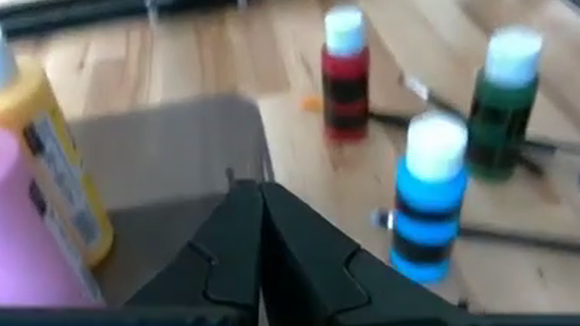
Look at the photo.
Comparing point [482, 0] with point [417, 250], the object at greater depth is point [482, 0].
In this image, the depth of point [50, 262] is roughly 235mm.
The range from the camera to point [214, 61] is 504mm.
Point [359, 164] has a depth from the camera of 385mm.
